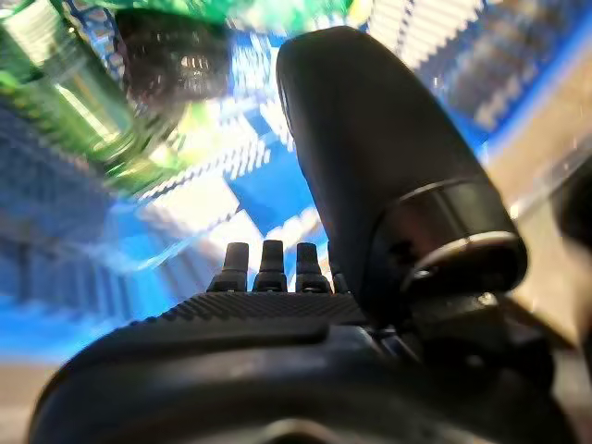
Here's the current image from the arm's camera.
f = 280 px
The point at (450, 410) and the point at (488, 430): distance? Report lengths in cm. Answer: ~0.6 centimetres
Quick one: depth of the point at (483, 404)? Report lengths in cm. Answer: ~4.2 centimetres
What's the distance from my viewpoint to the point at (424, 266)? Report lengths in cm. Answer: ~4.8 centimetres
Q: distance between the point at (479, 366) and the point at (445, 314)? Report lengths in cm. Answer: ~0.9 centimetres
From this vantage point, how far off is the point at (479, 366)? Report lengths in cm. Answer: ~4.6 centimetres
